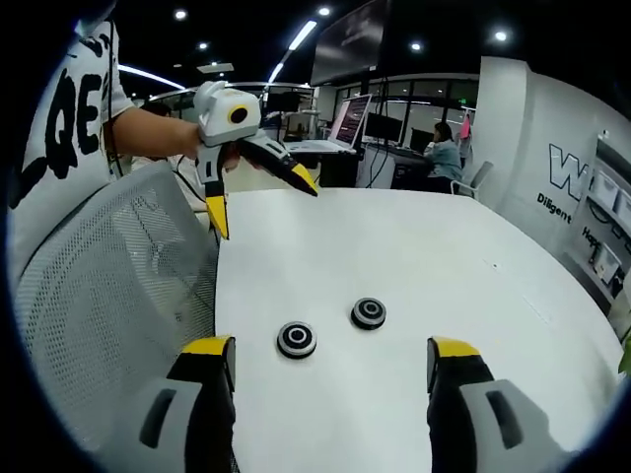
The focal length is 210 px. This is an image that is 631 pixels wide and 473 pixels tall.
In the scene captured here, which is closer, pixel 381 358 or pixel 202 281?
pixel 381 358

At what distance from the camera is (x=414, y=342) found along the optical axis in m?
0.227

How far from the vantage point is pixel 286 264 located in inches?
13.08

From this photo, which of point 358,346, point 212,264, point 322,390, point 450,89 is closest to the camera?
point 322,390

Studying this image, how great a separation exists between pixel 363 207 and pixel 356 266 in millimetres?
264

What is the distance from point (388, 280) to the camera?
32.5 centimetres

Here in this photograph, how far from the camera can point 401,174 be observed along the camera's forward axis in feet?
6.723

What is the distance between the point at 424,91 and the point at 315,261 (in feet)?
14.235

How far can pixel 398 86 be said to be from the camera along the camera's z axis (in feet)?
11.168

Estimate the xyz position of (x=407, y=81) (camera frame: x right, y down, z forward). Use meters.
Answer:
(1.718, -3.350, 3.148)

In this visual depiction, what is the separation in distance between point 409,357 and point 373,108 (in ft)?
16.603

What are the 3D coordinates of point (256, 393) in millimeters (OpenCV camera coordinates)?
(-68, 151, 157)

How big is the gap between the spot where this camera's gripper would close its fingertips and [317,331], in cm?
11.8

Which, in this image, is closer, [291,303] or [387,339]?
[387,339]

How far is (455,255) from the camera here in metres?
0.412

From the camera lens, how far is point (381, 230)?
468 millimetres

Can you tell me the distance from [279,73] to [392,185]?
4325 millimetres

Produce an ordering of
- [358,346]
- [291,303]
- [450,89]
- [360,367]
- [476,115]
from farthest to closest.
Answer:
[450,89] > [476,115] > [291,303] > [358,346] > [360,367]

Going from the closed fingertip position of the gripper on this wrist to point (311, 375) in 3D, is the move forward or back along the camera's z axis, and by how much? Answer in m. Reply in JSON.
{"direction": "forward", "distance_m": 0.058}

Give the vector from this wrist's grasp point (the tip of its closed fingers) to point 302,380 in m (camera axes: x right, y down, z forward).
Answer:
(-0.028, 0.081, 0.052)

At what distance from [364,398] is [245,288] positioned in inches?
8.30

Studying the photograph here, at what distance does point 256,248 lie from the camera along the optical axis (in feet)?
1.167

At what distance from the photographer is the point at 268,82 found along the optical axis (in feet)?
13.184

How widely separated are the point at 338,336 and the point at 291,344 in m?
0.062

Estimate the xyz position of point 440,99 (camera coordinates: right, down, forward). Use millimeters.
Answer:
(2063, -2561, 2670)

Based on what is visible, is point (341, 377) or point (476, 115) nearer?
point (341, 377)

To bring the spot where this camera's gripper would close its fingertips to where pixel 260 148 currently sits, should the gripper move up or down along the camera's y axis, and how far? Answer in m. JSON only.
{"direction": "up", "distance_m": 0.183}
